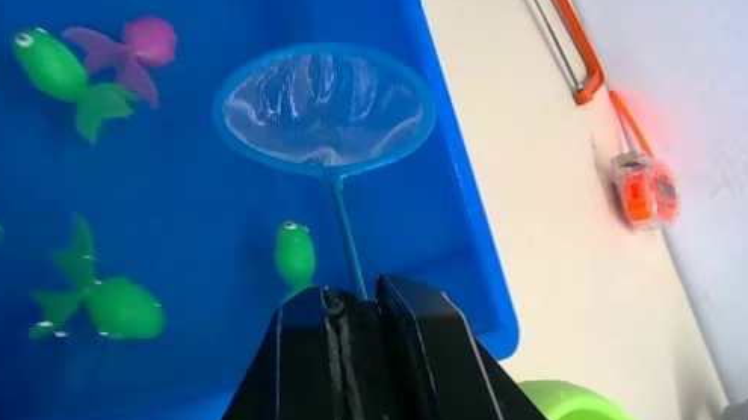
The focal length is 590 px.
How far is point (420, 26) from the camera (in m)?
0.21
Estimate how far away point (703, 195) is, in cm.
55.4
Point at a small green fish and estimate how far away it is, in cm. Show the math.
Position in the image: (293, 256)
Edges: (275, 259), (315, 259)
Span in pixels = 315 − 275 = 40 px
Physical span ≈ 1.4 cm
Distance = focal length × physical span ÷ span in pixels = 590 × 1.4 ÷ 40 = 20.6 cm
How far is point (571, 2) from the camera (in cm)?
58.3
